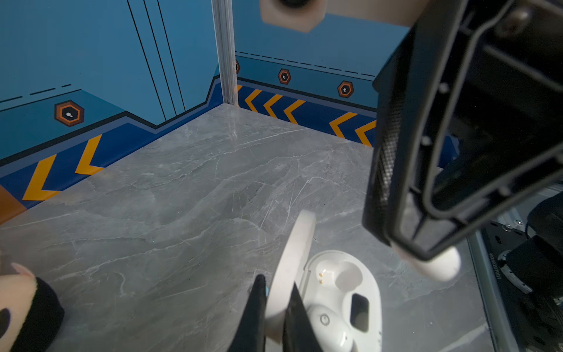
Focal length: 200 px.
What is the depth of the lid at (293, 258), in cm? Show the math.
Real size: about 5.4 cm
Edges: (268, 336), (309, 211)
Size in the image = sqrt((309 - 268)^2 + (336 - 211)^2) = 132 px
Depth = focal length * real size / size in the image = 200 * 5.4 / 132 = 8.2 cm
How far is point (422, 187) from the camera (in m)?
0.063
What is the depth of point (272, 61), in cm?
63.0
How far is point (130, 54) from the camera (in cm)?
44.6
